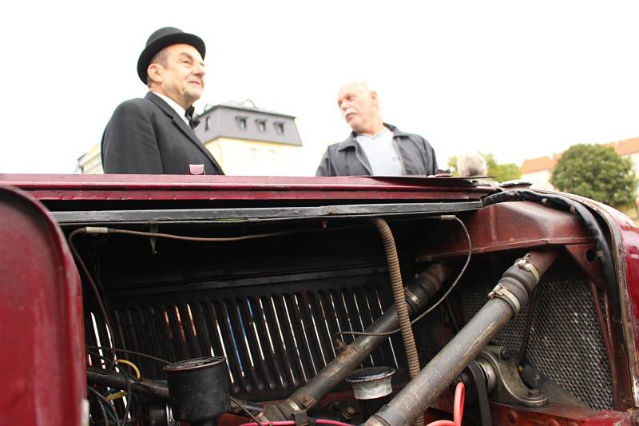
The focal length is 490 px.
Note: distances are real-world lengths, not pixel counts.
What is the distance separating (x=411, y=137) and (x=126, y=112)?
6.67 feet

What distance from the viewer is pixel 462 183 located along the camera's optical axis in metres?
1.92

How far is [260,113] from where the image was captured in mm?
37312

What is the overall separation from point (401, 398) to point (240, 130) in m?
35.3

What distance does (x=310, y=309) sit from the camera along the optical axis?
220 centimetres

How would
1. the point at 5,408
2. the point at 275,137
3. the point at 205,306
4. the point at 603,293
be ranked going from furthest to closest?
the point at 275,137
the point at 205,306
the point at 603,293
the point at 5,408

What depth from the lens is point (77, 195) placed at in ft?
4.14

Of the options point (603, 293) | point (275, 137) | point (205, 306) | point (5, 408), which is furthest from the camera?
point (275, 137)

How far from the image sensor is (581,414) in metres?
1.68

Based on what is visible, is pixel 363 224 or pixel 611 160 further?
pixel 611 160

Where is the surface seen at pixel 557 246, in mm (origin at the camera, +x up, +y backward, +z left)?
(-118, -1721, -838)

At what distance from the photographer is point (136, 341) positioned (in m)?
1.96

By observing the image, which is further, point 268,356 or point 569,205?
point 268,356

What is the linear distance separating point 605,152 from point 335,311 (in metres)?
45.7

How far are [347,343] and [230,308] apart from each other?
585 millimetres

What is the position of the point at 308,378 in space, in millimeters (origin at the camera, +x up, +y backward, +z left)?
(-736, -2172, 48)

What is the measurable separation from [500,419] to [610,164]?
4549cm

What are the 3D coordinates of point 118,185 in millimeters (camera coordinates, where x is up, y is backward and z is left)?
(73, -1312, 540)

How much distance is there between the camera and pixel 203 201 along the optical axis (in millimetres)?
1454

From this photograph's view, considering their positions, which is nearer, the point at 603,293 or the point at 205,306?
the point at 603,293

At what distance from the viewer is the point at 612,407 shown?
1695 millimetres

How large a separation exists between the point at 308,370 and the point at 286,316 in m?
0.27

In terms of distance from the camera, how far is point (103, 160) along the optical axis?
2467 millimetres
